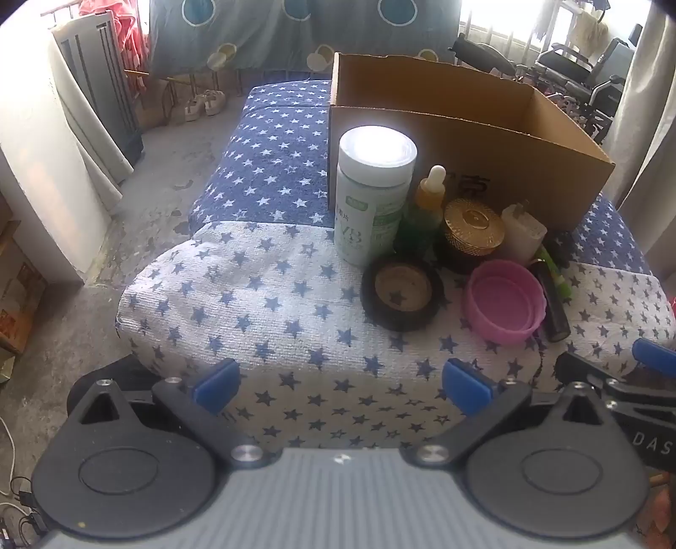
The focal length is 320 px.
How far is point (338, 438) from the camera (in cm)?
23.0
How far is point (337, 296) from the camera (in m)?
0.222
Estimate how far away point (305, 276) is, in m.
0.233
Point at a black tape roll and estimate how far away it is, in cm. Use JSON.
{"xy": [402, 290], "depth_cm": 22.4}
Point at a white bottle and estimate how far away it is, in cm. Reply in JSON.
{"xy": [376, 157], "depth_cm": 18.3}
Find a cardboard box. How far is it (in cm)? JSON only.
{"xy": [505, 145], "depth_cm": 24.1}
